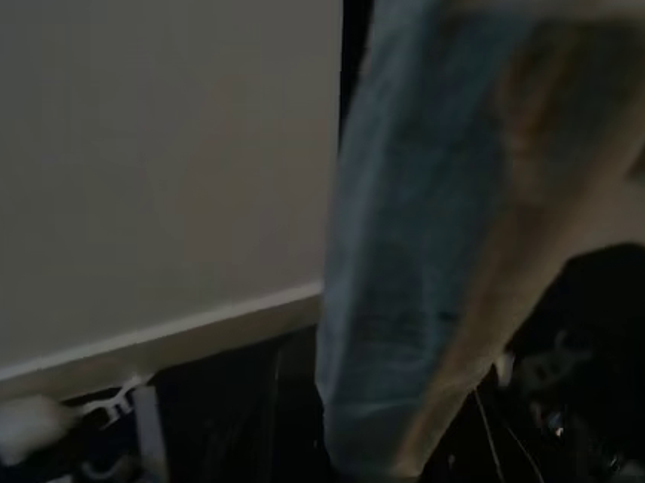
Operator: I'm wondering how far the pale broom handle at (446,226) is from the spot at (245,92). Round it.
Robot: roughly 45 centimeters
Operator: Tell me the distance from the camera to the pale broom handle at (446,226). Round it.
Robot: roughly 5 centimeters
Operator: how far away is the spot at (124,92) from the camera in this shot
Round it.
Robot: roughly 44 centimeters
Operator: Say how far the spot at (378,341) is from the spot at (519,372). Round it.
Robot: roughly 67 centimeters
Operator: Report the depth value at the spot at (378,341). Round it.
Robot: roughly 6 centimeters
